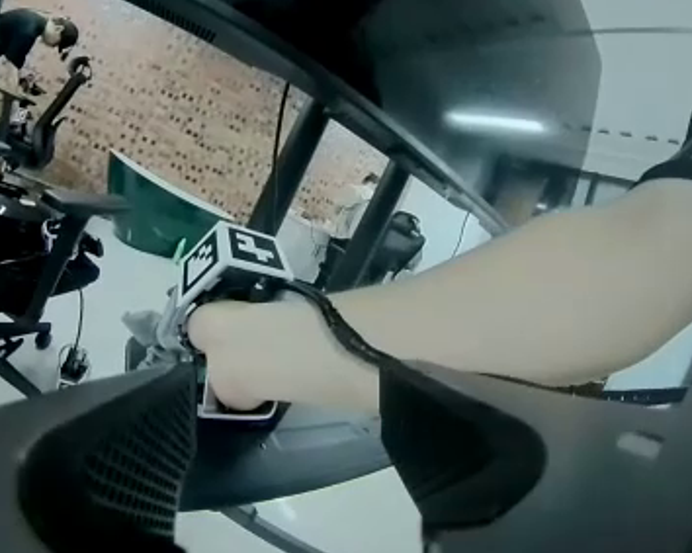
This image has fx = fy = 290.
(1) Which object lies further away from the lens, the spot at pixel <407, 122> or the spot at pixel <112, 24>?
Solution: The spot at pixel <112, 24>.
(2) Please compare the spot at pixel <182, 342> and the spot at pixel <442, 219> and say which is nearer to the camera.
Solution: The spot at pixel <182, 342>.
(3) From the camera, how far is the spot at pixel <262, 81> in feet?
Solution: 8.4 ft.
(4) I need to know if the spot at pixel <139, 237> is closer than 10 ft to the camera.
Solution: Yes.
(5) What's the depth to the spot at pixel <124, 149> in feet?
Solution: 6.8 ft.
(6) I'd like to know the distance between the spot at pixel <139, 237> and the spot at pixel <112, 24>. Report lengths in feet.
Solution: 6.6 ft.
